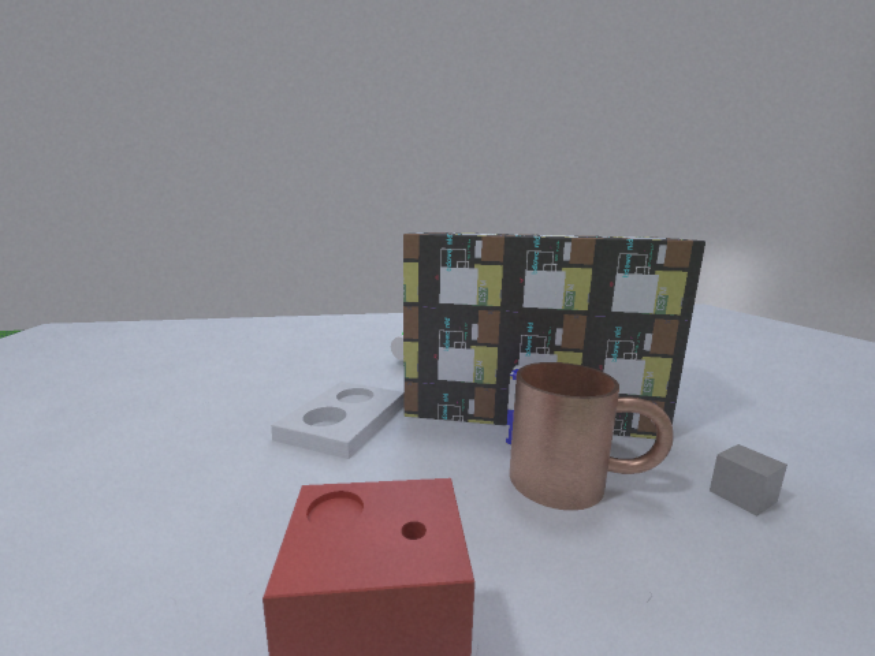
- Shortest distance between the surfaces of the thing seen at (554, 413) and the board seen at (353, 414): 4.7 inches
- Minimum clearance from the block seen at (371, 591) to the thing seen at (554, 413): 3.8 inches
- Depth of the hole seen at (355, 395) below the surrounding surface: 0.3 inches
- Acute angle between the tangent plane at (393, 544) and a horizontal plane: 0°
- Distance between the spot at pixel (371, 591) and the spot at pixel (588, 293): 10.7 inches
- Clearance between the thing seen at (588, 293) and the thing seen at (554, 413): 1.6 inches
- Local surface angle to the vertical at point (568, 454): 0°
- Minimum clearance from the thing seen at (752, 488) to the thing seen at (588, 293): 2.2 inches
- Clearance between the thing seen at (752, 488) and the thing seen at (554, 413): 1.5 inches
